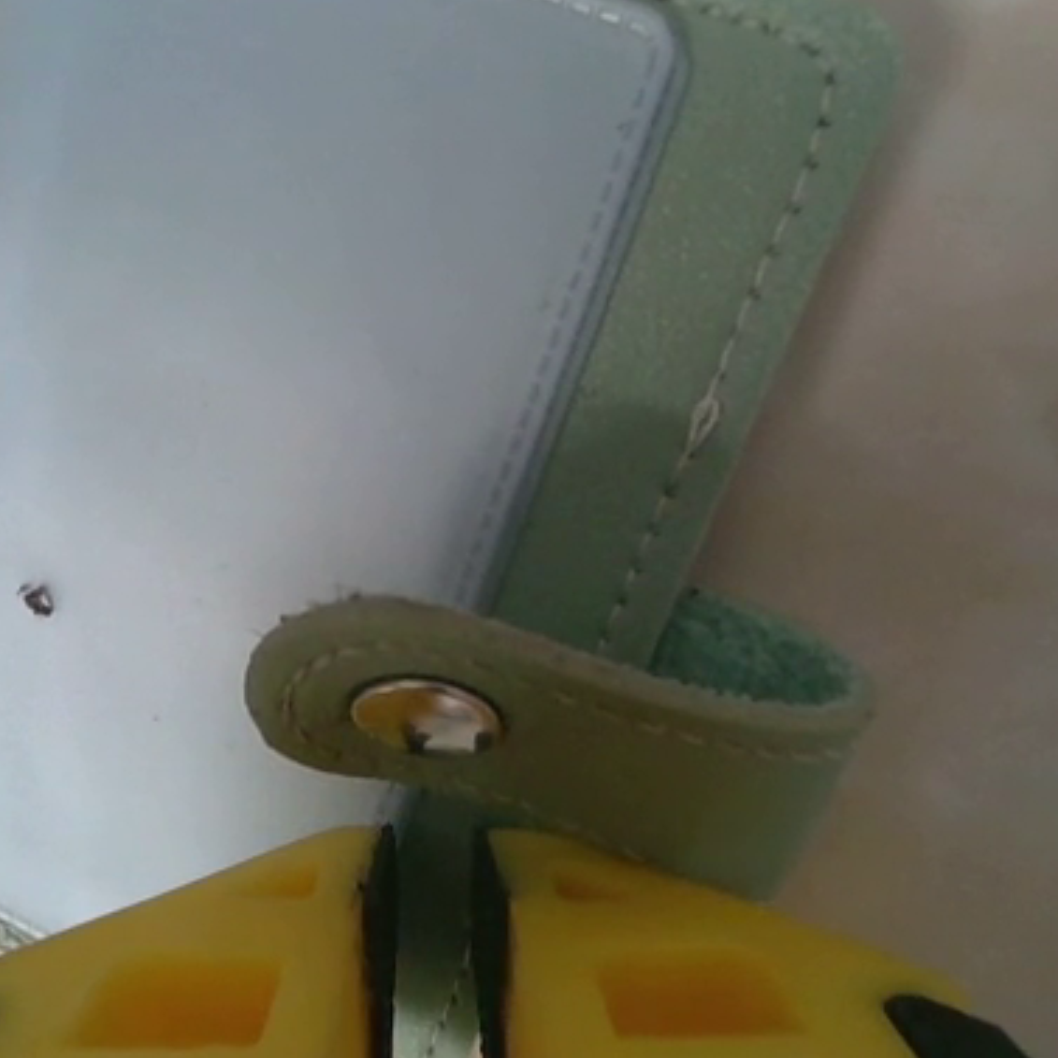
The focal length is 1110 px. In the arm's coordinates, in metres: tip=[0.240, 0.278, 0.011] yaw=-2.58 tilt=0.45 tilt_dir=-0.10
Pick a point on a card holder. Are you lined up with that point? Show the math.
Card holder: at (742, 284)
Where the gripper would land: (440, 881)
Gap right in the picture ≈ 0.022 m
Gap up in the picture ≈ 0.050 m
Picture right, in the arm's axes = (cos(yaw), sin(yaw)) = (cos(-2.58), sin(-2.58)) = (-0.846, -0.533)
Picture up, in the arm's axes = (-sin(yaw), cos(yaw)) = (0.533, -0.846)
Move = gap right * picture right + gap up * picture up = 0.022 * (-0.846, -0.533) + 0.050 * (0.533, -0.846) = (0.008, -0.054) m
New position = tip + move = (0.240, 0.278) + (0.008, -0.054) = (0.248, 0.224) m
Distance to move = sqrt(0.008^2 + (-0.054)^2) = 0.055 m
Lined up (within 0.02 m)? 0.055 >= 0.02, so no
